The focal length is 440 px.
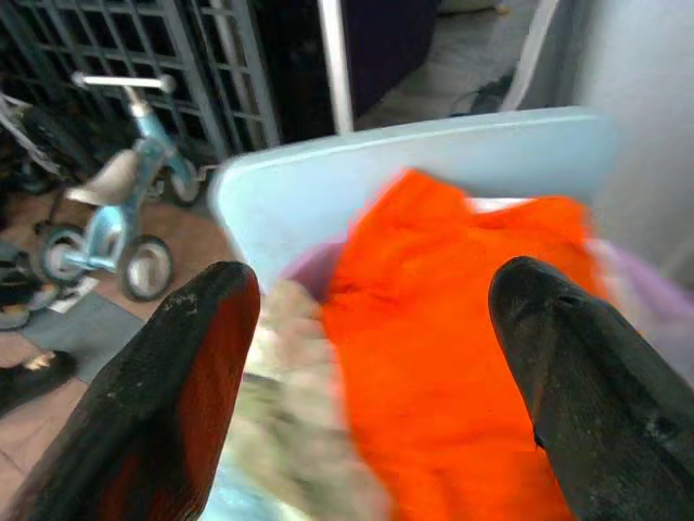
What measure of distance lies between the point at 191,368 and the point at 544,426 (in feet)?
0.20

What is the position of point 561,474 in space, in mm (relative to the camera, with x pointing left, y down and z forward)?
(-36, 37, 74)

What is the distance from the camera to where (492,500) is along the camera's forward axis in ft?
0.68

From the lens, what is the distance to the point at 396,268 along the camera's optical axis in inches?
12.33

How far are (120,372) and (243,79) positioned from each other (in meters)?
1.11

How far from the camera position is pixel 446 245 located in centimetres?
31.0

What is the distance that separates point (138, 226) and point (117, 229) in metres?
0.05

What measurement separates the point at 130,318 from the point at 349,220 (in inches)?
33.90

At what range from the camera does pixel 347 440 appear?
0.25 metres

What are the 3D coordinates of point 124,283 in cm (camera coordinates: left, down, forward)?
(50.6, 5.1, 97.6)

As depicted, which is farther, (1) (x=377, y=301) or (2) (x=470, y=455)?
(1) (x=377, y=301)

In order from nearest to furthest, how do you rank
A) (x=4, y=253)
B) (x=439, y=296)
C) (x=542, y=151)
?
(x=439, y=296), (x=542, y=151), (x=4, y=253)

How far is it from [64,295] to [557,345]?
127.8 cm

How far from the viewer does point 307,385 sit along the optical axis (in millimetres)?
259

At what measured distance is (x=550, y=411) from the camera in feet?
0.25

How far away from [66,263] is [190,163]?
41.3 cm

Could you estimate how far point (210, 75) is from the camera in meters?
1.08

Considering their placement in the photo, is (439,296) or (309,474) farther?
(439,296)

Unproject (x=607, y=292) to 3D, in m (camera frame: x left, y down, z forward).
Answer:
(-0.171, 0.021, 0.289)

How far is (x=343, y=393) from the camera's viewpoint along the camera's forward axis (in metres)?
0.26

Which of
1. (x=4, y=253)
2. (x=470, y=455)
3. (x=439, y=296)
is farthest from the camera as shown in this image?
(x=4, y=253)

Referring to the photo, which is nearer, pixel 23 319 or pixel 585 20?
pixel 585 20

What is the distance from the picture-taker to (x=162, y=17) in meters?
1.04
